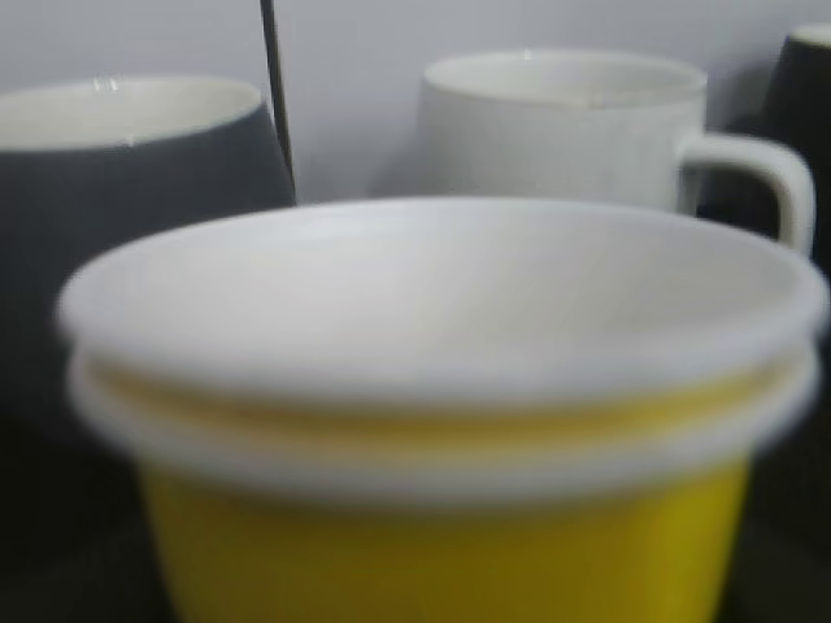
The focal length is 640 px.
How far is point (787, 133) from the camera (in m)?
0.250
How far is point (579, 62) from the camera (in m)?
0.215
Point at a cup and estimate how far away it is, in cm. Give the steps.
Location: (569, 123)
Edge pixels: (422, 106), (805, 167)
Size in the image = sqrt((805 - 422)^2 + (167 - 106)^2) = 388 px
True size ≈ 9.7 cm
Distance from the camera = focal length * true size / size in the image = 640 * 9.7 / 388 = 16.0 cm
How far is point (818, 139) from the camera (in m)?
0.236
